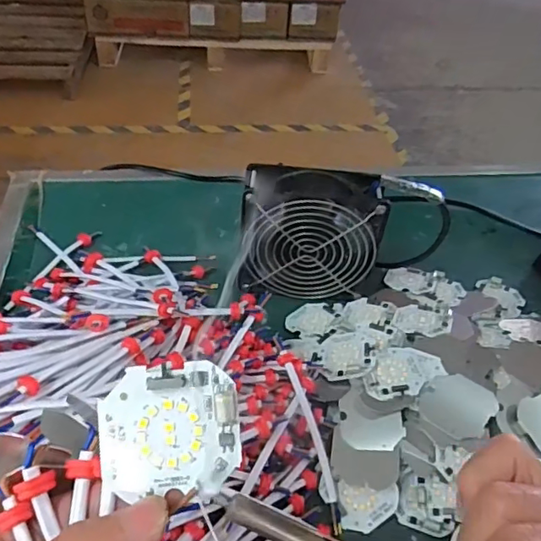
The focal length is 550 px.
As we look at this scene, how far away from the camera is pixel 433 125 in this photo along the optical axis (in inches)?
85.76

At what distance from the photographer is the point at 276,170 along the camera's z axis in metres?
0.463

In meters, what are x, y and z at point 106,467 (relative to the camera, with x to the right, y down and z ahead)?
(-0.056, 0.067, 0.186)

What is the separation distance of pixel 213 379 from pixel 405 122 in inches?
85.71

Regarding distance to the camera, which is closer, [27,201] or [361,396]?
[361,396]

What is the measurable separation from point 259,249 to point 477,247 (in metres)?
0.252

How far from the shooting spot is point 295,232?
1.509 feet

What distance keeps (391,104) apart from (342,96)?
213mm

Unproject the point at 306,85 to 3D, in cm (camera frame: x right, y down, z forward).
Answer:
(15.7, -80.8, 238.7)

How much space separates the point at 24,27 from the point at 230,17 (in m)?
0.855

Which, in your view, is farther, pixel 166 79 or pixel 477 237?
pixel 166 79

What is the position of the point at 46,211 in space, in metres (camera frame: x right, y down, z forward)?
(-0.235, -0.062, 0.572)

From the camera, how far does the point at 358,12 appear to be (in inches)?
100.59

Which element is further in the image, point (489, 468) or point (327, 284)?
point (327, 284)

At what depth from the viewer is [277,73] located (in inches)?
95.91

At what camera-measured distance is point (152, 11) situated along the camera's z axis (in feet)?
7.184

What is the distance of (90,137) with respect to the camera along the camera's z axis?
6.458 feet

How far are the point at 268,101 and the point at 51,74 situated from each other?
0.854 m

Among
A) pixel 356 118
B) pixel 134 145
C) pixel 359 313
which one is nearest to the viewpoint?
pixel 359 313

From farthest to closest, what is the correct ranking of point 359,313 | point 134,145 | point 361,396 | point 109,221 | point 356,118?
1. point 356,118
2. point 134,145
3. point 109,221
4. point 359,313
5. point 361,396

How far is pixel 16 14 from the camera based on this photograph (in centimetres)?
232.0

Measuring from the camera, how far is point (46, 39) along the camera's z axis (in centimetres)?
224.6

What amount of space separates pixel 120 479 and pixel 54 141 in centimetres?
196.7
